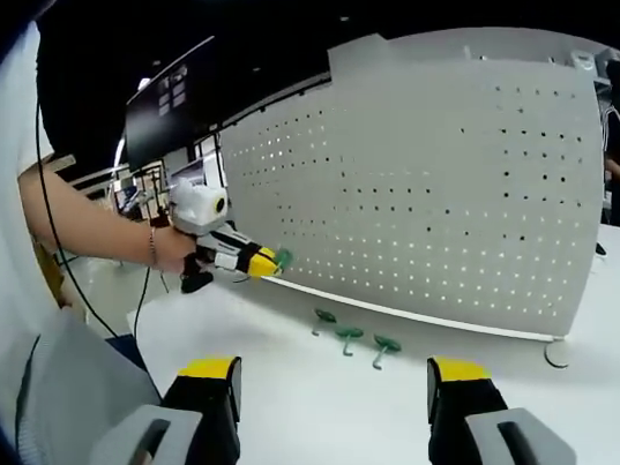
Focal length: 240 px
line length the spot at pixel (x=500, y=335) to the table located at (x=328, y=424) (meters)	0.272
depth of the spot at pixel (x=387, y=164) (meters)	0.311
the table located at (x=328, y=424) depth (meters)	0.203
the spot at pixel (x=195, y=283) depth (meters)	0.601
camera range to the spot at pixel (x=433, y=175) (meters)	0.274
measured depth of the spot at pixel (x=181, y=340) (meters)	0.382
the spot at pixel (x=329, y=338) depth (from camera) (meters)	0.349
